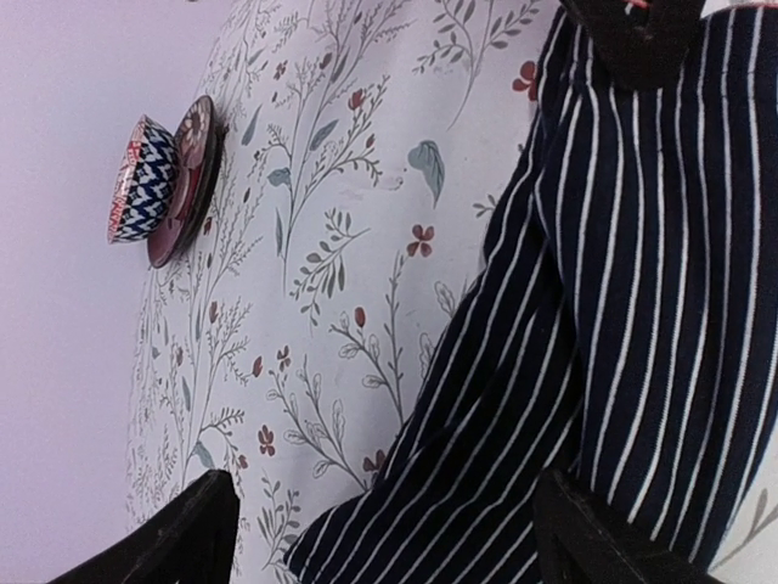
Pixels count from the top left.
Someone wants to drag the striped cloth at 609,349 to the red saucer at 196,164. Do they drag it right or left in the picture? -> Left.
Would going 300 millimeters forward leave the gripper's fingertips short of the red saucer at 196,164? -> Nope.
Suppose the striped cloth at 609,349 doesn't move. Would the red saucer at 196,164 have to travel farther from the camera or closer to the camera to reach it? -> Closer.
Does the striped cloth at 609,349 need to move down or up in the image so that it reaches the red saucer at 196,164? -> Up.
